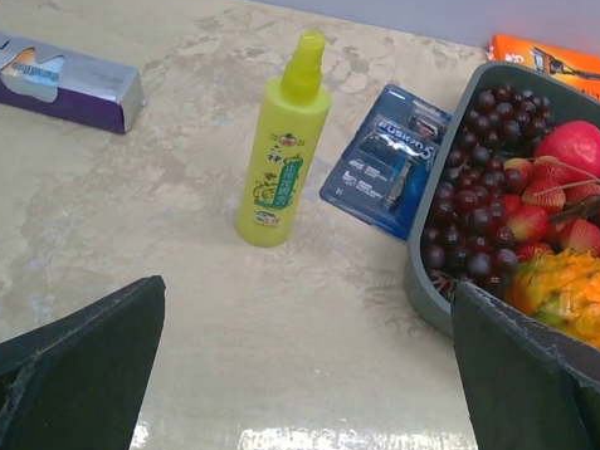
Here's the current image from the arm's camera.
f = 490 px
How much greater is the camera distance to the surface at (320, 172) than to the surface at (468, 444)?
Approximately 0.109 m.
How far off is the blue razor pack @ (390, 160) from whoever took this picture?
Approximately 0.503 m.
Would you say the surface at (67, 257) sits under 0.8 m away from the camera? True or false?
True.
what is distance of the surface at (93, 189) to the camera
Approximately 0.433 m.
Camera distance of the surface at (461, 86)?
Approximately 0.603 m.
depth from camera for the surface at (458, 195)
Approximately 0.439 m.
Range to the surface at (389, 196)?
Approximately 0.486 m.
